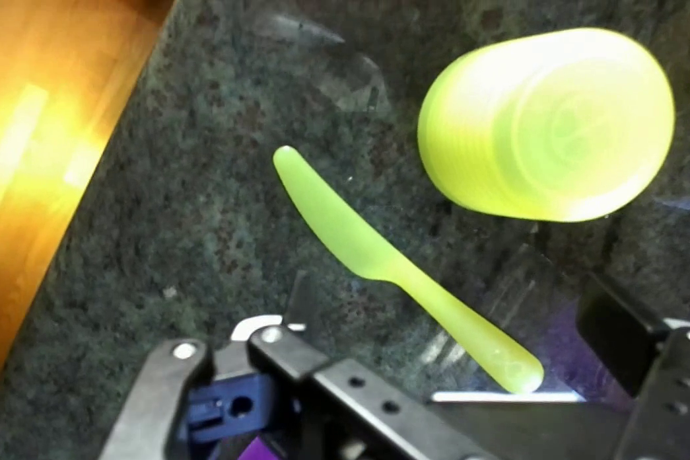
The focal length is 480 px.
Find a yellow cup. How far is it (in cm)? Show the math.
Position in the image: (547, 113)
Edges: (531, 36), (562, 220)
Size in the image = √((562 - 531)² + (220 - 36)²) = 187 px
True size ≈ 5.8 cm
Depth = focal length · true size / size in the image = 480 · 5.8 / 187 = 14.9 cm
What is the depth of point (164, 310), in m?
0.238
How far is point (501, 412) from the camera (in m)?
0.093
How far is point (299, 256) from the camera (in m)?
0.234
